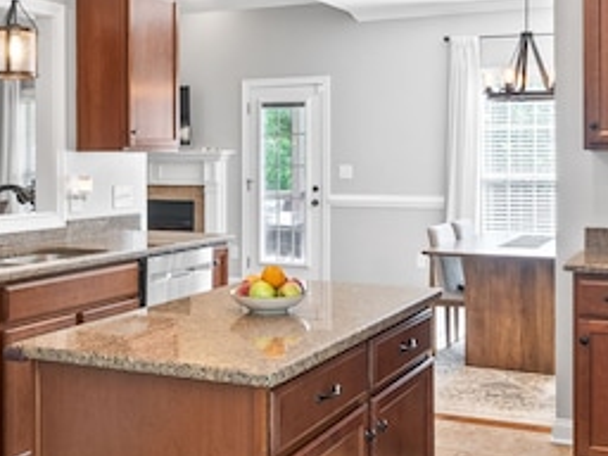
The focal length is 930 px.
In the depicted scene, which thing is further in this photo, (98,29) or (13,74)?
(98,29)

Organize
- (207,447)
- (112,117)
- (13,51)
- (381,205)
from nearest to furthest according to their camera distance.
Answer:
(207,447)
(13,51)
(112,117)
(381,205)

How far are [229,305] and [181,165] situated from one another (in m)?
6.28

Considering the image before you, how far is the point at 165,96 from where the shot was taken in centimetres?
489

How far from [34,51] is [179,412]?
2.36 m

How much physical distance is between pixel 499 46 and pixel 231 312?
6039 mm

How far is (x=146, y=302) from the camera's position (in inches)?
168

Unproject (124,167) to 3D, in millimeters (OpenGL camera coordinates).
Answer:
(-976, 333, -5032)

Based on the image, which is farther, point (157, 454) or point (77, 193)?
point (77, 193)

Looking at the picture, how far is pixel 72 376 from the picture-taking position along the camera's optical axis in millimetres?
2150

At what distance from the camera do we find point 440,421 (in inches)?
187

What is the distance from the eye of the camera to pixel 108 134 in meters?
4.59

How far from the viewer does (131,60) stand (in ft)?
14.9

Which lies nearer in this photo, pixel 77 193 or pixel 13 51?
pixel 13 51

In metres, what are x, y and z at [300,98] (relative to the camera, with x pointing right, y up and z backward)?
(-0.04, 1.23, -8.75)

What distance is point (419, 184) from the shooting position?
27.6 ft

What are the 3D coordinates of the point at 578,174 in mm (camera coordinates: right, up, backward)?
(1242, 247, -4247)

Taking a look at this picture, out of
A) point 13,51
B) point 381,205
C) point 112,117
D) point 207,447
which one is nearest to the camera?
point 207,447

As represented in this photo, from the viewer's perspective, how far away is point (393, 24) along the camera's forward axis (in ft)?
27.5

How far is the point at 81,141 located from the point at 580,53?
8.02 ft

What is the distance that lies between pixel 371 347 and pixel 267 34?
265 inches

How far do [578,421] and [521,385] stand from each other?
5.56 feet

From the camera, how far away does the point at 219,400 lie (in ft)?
6.55
